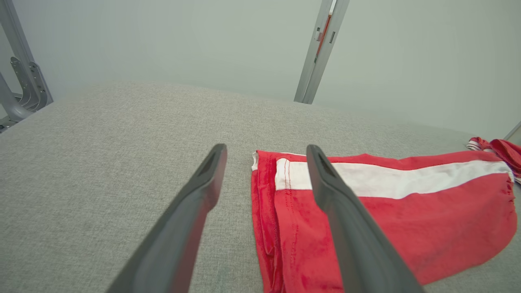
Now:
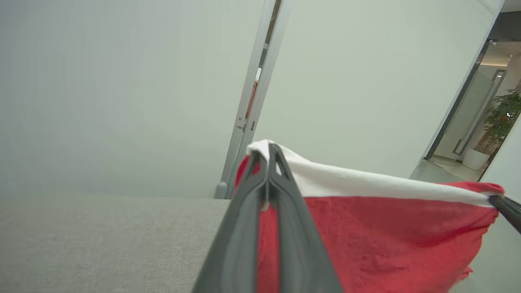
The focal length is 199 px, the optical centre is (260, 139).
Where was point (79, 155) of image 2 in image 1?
[174, 66]
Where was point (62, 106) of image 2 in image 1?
[159, 16]
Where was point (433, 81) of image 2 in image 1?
out of view
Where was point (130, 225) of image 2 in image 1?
[225, 100]
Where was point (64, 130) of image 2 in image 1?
[162, 41]
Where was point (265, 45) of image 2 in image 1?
out of view
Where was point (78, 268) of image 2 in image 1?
[191, 116]
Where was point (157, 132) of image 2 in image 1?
[237, 44]
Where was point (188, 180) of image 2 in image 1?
[263, 96]
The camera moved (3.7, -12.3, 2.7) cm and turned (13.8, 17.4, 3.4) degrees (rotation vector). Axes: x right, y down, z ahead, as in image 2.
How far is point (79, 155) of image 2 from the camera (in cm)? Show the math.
In image 1: (174, 66)
Lens distortion: too large to triangulate
Depth by eye ~ 57.7 cm
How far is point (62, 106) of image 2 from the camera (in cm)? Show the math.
In image 1: (159, 16)
Lens distortion: too large to triangulate
Depth by eye ~ 52.0 cm
